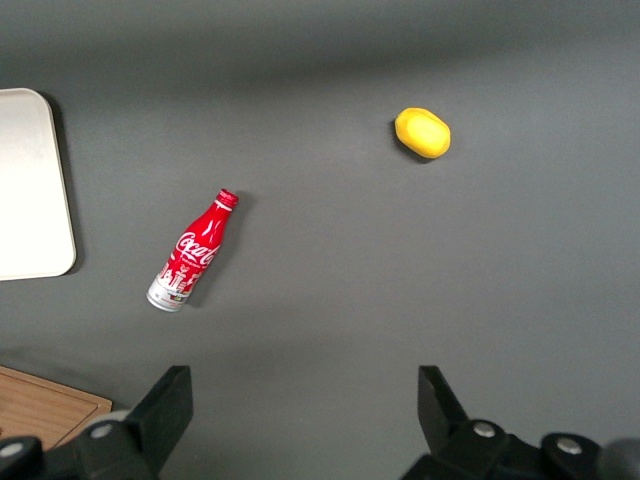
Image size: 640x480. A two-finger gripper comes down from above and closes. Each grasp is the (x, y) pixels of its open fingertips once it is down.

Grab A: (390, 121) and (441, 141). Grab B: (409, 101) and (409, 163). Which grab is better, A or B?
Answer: B

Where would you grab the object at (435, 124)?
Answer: [[406, 157], [434, 110]]

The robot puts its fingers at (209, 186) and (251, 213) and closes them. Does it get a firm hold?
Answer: No

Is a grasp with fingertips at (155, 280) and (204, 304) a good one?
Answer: No

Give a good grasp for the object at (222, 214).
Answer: [[177, 235], [219, 262]]

